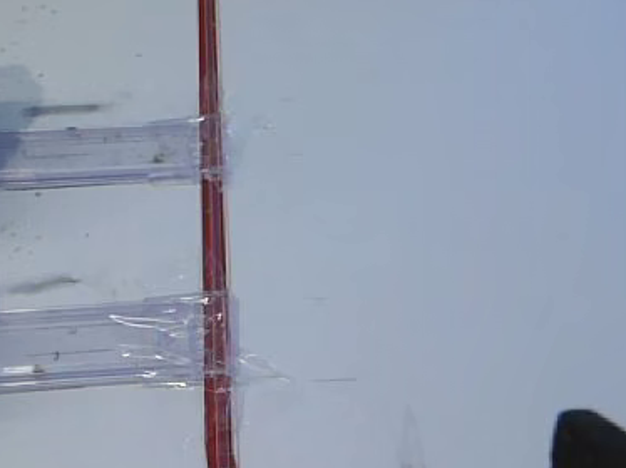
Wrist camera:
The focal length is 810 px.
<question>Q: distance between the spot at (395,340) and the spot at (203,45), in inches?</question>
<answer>Straight line: 8.3 inches.</answer>
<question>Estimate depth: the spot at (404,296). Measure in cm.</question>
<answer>Around 35.7 centimeters.</answer>
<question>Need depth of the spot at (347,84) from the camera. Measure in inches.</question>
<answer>The spot at (347,84) sits about 17.3 inches away.</answer>
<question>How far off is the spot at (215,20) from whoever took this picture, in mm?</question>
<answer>Maybe 470 millimeters.</answer>
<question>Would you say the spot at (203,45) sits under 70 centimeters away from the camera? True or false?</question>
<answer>true</answer>
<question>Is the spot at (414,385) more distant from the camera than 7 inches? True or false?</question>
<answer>true</answer>
